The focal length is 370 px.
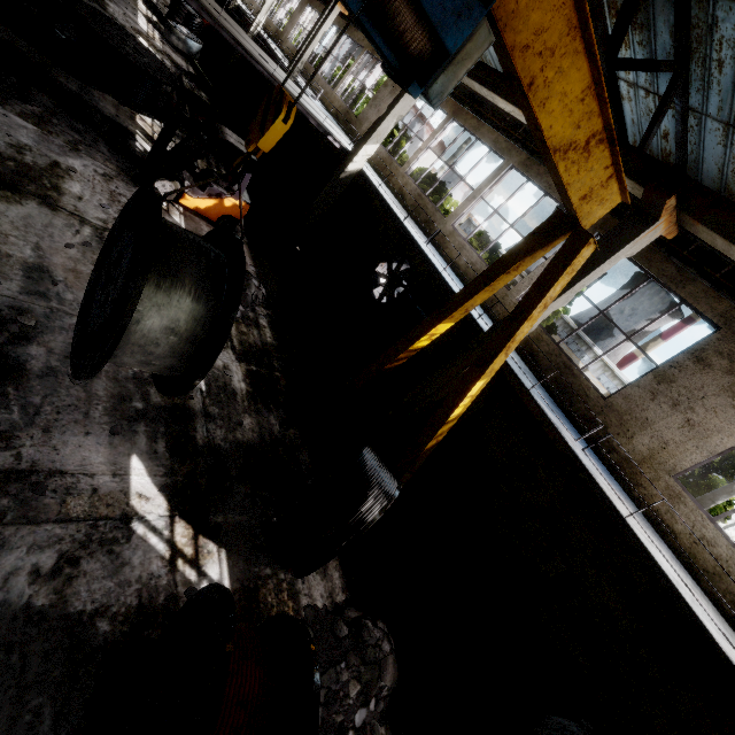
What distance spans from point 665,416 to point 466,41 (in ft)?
27.6

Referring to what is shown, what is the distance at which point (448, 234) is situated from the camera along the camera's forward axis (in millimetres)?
13102

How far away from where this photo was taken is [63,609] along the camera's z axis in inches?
147

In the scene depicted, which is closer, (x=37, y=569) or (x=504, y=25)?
(x=504, y=25)

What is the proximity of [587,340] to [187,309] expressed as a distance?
186 ft

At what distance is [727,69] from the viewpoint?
19.3ft

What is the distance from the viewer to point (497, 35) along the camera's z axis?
322 cm

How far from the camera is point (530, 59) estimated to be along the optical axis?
3.53 metres

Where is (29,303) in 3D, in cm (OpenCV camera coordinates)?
(-507, -96, 551)

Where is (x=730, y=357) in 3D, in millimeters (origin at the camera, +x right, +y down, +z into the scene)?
(7464, -200, 7547)

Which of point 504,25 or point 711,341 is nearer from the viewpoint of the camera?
point 504,25

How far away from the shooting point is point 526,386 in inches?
301

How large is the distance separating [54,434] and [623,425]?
34.6ft

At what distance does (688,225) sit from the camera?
20.5 ft

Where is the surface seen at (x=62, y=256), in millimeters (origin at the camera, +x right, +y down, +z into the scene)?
(-5386, -1958, 6492)

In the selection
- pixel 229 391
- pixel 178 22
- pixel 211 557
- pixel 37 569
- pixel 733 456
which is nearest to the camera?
pixel 37 569

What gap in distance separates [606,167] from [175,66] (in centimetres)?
2417

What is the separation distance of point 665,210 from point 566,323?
51.2m

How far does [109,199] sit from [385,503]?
9.10 m

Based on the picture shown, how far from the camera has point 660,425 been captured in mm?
8000

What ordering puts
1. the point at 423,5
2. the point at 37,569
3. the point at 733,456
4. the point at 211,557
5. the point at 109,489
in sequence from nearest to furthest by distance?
the point at 423,5 → the point at 37,569 → the point at 109,489 → the point at 211,557 → the point at 733,456

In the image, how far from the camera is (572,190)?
502 cm

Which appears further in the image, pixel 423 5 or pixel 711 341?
pixel 711 341
